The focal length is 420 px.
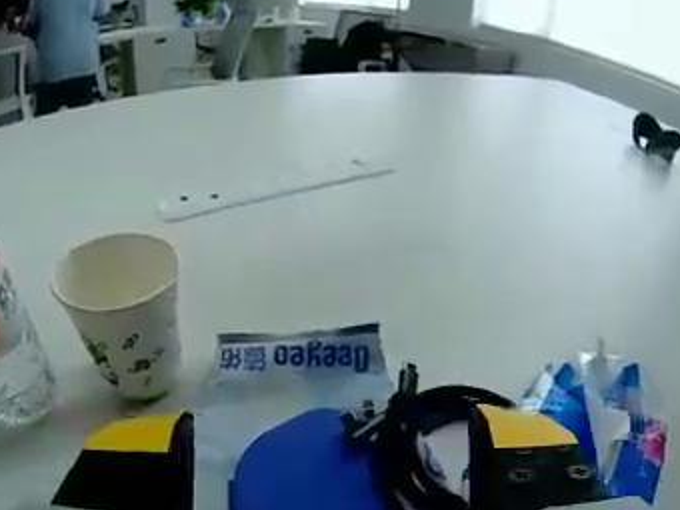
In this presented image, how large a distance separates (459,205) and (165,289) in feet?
1.19

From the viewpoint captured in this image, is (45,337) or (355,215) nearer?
(45,337)

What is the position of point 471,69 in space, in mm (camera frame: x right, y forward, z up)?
(778, 2223, 1074)

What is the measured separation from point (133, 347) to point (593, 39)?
2.61 meters

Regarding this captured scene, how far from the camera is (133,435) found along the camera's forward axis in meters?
0.09

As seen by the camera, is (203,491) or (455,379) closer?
(203,491)

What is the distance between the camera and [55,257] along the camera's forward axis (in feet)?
1.07

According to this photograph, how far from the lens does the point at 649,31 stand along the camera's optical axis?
1.57 metres

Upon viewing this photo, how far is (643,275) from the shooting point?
14.88 inches

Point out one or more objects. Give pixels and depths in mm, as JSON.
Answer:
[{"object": "round white table", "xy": [537, 207], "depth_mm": 486}]

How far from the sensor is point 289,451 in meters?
0.20

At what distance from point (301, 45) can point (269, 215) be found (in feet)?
9.15

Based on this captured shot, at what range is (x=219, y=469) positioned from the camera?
0.19 metres

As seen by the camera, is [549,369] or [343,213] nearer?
[549,369]

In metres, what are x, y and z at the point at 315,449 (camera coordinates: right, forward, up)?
(-0.012, 0.198, -0.098)

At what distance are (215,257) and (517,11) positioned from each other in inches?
105.93

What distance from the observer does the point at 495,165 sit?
0.59m

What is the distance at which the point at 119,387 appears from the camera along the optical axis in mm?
212
